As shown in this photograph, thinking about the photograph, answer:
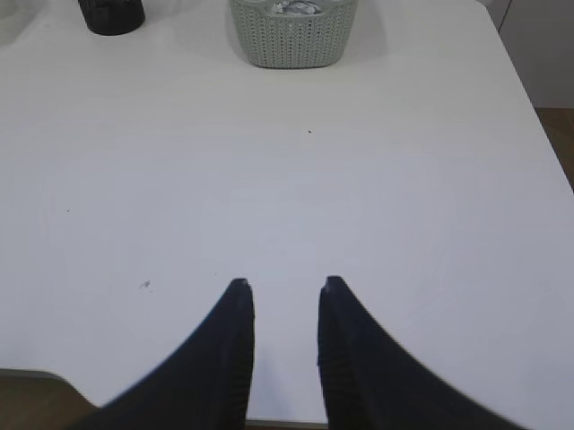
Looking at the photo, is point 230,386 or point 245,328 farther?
point 245,328

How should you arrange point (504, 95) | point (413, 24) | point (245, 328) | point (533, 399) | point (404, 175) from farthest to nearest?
point (413, 24)
point (504, 95)
point (404, 175)
point (533, 399)
point (245, 328)

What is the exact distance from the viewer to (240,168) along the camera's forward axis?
447 mm

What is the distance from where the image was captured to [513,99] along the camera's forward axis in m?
0.515

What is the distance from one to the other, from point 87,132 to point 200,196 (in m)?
0.159

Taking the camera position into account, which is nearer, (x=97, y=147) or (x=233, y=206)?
(x=233, y=206)

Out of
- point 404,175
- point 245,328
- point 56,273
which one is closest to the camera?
point 245,328

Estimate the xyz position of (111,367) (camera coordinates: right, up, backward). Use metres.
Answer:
(-0.130, -0.125, -0.325)

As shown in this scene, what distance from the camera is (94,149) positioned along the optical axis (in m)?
0.463

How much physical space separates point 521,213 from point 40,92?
53.6 centimetres

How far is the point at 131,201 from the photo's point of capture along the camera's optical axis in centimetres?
42.0

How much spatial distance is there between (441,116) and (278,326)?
0.999ft

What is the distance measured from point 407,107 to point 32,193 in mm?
403

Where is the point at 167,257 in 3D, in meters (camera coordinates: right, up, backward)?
(-0.105, -0.052, -0.382)

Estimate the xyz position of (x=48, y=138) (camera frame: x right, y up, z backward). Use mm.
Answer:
(-255, 63, -472)

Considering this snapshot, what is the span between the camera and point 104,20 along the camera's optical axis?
58.4cm

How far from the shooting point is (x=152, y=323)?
346 mm

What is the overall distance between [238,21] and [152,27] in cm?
16.0

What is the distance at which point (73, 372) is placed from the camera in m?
0.323

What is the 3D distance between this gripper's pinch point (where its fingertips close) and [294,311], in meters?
0.239

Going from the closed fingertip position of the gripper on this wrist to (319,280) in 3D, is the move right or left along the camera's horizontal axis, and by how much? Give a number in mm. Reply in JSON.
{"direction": "right", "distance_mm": 27}

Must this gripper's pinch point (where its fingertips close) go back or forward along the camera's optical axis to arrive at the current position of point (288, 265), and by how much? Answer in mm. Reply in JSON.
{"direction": "forward", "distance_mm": 256}

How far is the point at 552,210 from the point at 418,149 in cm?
13.6

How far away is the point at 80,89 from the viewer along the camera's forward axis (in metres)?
0.525

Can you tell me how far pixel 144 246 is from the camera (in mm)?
389

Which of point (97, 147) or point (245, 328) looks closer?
point (245, 328)

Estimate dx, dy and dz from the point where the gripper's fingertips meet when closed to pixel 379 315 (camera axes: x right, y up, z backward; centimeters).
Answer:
(7.3, -6.8, -22.8)
